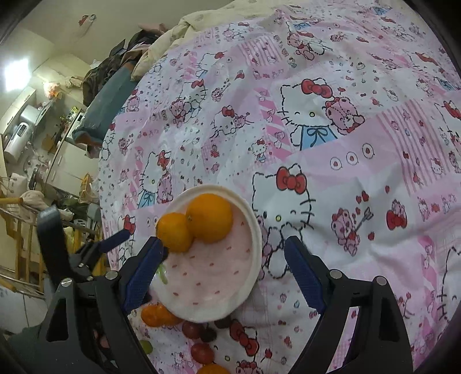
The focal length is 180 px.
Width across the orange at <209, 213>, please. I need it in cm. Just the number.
5.8

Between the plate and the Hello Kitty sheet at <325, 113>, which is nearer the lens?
Hello Kitty sheet

